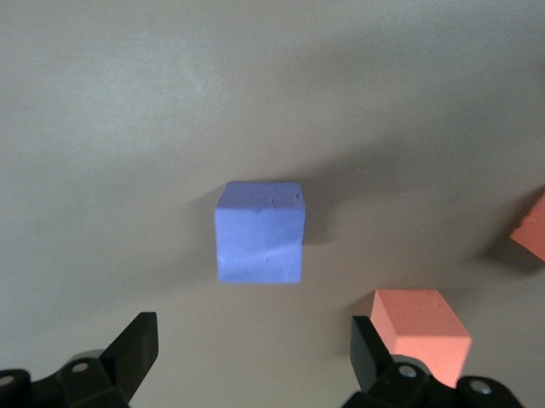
Query: If the image were rotated by 180 degrees, would the orange cube at x=417, y=326 lie to the right or left of the blue block at x=260, y=216?
Result: left
Query: On a mirror-reversed display of this view, which side of the blue block at x=260, y=216 would the orange cube at x=417, y=326 show up on, right or left?
Result: left
